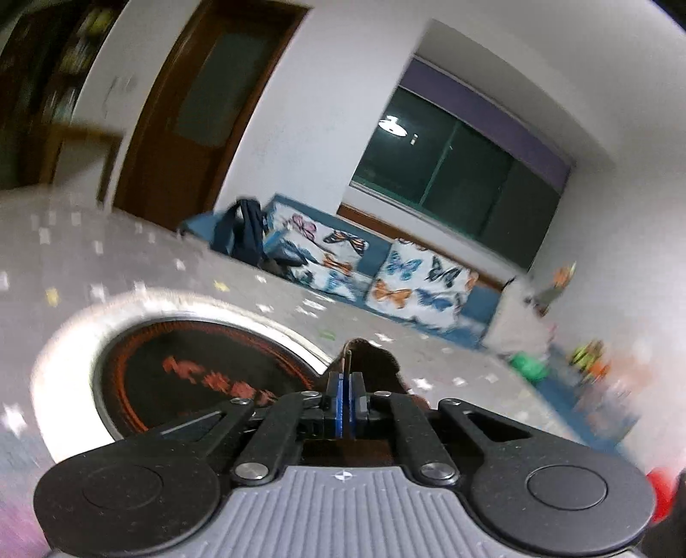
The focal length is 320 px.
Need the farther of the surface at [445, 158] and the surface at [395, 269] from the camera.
the surface at [445, 158]

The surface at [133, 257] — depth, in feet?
~1.3 feet

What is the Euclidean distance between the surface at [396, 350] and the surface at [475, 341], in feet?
~5.8 feet

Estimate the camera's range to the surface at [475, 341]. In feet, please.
~6.8 feet

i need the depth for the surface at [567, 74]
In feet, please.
~5.1 feet

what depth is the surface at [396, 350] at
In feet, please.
~1.8 feet

